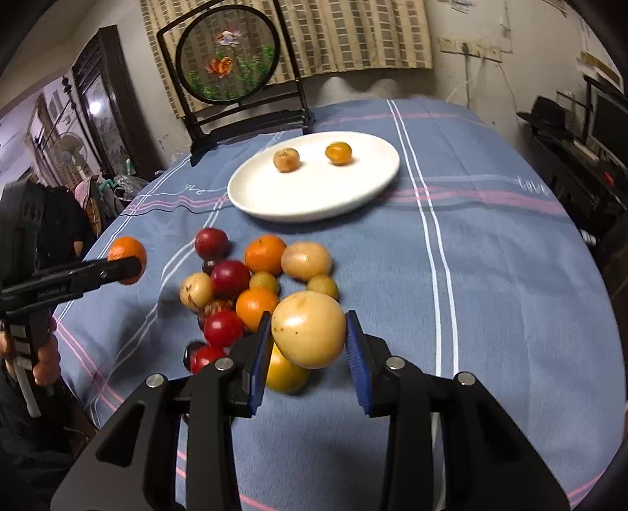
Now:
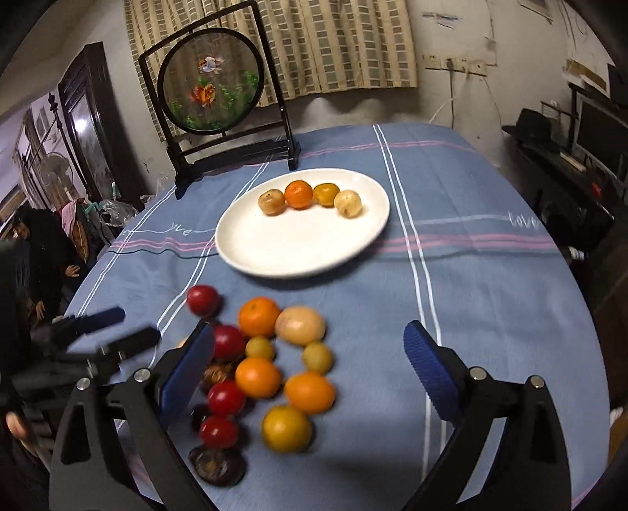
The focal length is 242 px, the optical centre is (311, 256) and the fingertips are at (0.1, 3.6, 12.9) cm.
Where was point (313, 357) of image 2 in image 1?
[317, 286]
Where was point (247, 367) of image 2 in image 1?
[249, 298]
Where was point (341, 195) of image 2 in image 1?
[353, 153]
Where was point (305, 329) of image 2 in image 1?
[311, 262]
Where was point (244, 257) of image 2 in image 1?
[255, 203]
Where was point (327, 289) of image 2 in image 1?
[336, 232]
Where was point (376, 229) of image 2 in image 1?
[386, 179]
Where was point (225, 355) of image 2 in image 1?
[227, 288]
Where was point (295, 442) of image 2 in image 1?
[290, 382]
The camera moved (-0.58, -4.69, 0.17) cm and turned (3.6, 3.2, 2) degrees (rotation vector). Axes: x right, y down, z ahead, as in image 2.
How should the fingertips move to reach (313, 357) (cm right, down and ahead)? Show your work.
Match in image 1: (317, 286)
Lens distortion: too large to triangulate
Estimated depth ≈ 19.3 cm
Right of the camera ≈ 0.2 cm
Down from the camera ≈ 8.5 cm
From the fingertips = (right, down, depth) - fingertips = (0.2, 8.5, 19.3) - (0.1, 3.6, 12.9) = (0.1, 4.9, 6.4) cm
Would the fingertips close on that exact spot? no
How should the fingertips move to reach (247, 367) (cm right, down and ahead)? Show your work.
Match in image 1: (249, 298)
Lens distortion: too large to triangulate
Estimated depth ≈ 18.3 cm
Right of the camera ≈ -5.4 cm
Down from the camera ≈ 9.3 cm
From the fingertips = (right, down, depth) - fingertips = (-5.4, 9.3, 18.3) - (0.1, 3.6, 12.9) = (-5.5, 5.7, 5.4) cm
Would the fingertips close on that exact spot? no
